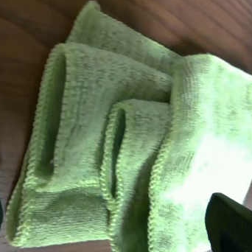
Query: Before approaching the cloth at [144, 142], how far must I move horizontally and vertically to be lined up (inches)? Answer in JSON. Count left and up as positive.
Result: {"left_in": -0.9, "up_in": 0.4}
